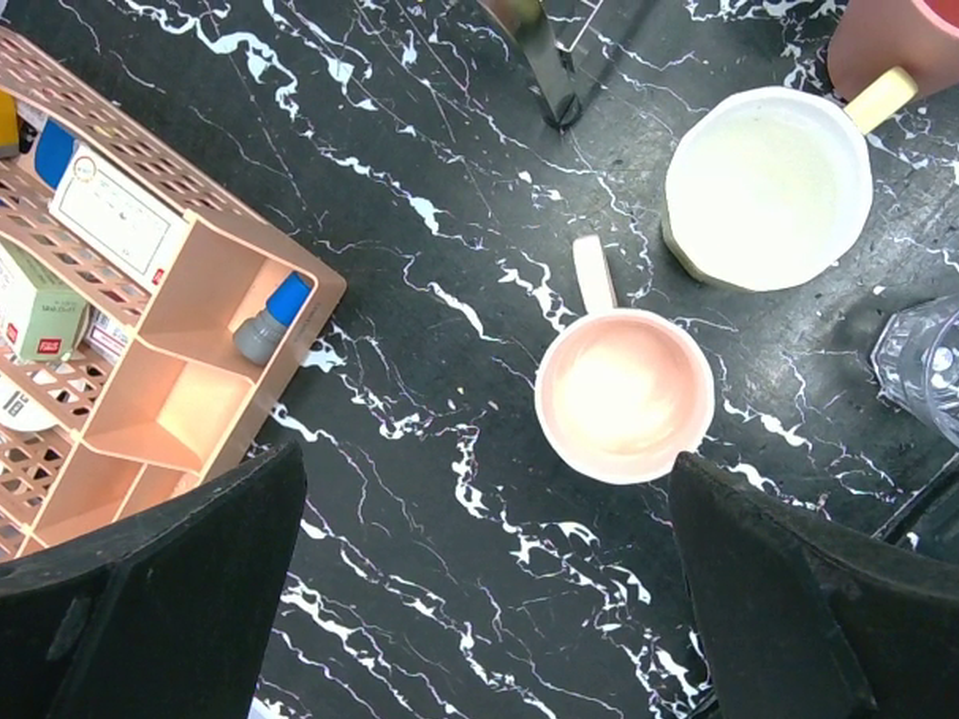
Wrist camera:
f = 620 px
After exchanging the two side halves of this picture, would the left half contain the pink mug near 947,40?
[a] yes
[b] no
a
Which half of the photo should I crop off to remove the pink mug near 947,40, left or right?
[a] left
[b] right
b
